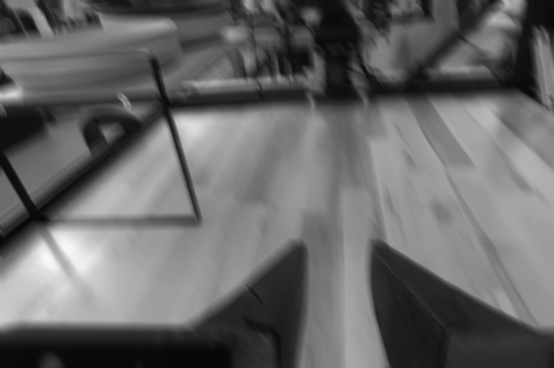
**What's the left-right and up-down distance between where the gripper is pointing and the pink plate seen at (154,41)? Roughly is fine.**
Slide 18 cm left and 9 cm up.

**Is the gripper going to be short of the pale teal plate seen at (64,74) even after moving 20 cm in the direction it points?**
Yes

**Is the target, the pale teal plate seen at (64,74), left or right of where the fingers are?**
Confirmed: left.

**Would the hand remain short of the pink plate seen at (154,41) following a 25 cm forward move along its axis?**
Yes

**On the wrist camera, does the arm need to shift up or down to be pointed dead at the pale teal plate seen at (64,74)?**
I'd say up.

